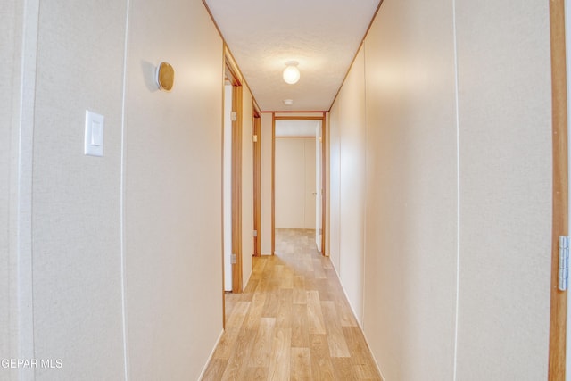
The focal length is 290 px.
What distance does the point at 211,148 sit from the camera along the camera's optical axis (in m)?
1.92

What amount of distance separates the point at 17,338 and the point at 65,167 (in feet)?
1.20

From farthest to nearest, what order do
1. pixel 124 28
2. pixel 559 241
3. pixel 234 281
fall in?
pixel 234 281 > pixel 124 28 > pixel 559 241

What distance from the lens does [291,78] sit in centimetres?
271

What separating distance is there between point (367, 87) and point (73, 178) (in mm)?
1928

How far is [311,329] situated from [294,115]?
3.27m

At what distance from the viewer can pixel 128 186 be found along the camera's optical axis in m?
0.94

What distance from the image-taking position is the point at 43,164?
2.06 ft

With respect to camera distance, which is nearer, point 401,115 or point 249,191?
point 401,115

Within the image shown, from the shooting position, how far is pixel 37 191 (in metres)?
0.61

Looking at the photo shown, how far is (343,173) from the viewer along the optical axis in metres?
3.17

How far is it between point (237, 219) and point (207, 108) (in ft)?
4.75

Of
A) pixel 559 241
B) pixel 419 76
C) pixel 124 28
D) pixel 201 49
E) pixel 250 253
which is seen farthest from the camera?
pixel 250 253

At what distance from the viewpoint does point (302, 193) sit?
7090 mm

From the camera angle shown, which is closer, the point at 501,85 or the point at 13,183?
the point at 13,183

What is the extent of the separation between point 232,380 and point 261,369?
0.20 m

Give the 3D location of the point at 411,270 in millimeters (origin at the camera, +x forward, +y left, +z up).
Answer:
(1263, -549, -349)

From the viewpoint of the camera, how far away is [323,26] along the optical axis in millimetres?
2059

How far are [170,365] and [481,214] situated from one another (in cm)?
135

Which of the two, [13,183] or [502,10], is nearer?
[13,183]

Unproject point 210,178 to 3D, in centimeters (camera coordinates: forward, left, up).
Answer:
(190, 49, 8)

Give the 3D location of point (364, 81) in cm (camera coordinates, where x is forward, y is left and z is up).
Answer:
(220, -60, 82)

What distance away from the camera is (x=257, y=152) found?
4.43 metres
